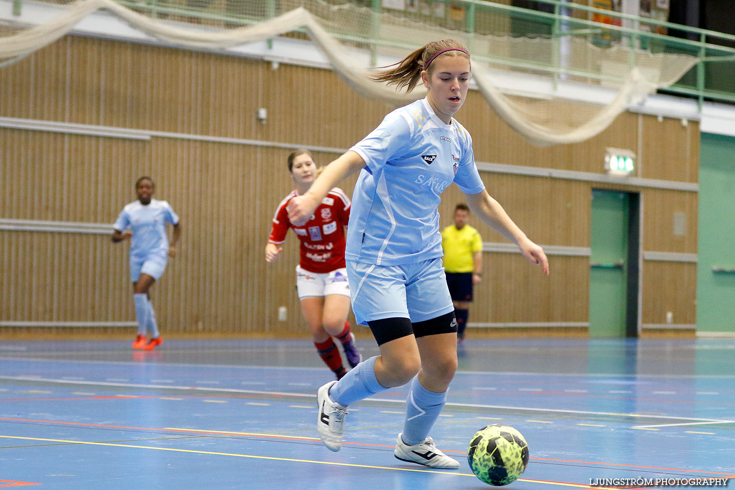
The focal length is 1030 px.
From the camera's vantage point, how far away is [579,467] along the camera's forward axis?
4055 mm

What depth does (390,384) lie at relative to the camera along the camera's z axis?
4211mm

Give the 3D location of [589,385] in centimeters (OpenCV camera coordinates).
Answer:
(190, 121, 884)

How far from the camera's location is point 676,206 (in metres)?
23.9

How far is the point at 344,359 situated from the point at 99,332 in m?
5.44

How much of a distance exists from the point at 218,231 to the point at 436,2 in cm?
541

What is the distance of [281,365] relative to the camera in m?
10.8

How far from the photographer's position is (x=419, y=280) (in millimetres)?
4293

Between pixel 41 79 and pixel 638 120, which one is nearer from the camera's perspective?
pixel 41 79

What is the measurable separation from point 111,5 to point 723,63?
14893 millimetres

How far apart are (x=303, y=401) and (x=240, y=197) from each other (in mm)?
10463

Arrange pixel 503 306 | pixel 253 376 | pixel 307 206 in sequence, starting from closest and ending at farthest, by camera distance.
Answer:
pixel 307 206
pixel 253 376
pixel 503 306

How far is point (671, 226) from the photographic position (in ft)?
78.3

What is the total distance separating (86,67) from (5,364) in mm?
6648

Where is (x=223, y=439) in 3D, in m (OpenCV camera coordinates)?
(-0.68, 0.91, 4.86)

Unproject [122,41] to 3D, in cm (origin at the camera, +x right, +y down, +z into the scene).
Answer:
(-374, -311, 1579)

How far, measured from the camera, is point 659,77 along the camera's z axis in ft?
61.3

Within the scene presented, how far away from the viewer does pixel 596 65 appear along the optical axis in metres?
18.8

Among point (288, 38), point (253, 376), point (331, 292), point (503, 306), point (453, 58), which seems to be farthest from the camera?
point (503, 306)

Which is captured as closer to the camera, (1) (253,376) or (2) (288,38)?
(1) (253,376)

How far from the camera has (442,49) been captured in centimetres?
426

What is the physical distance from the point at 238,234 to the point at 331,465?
43.4 ft

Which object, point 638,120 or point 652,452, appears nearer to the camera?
point 652,452
